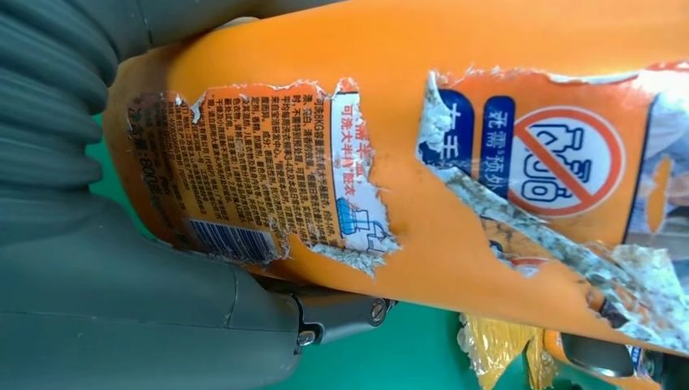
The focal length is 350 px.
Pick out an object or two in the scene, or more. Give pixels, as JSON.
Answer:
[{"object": "torn printed label", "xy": [269, 174]}]

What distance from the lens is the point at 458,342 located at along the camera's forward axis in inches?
14.88

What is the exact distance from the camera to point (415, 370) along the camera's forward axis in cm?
34.1

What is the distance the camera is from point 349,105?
77 mm
